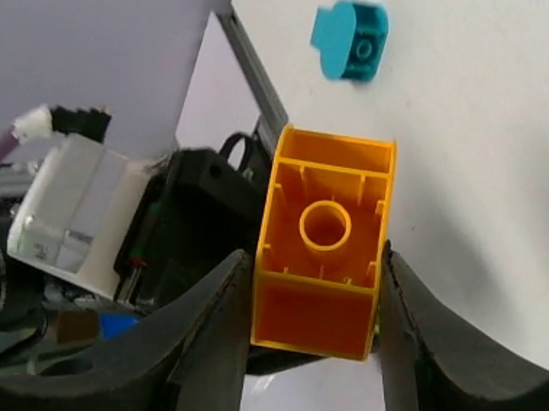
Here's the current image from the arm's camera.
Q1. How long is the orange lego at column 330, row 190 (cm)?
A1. 6.0

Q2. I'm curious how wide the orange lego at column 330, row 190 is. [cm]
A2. 3.1

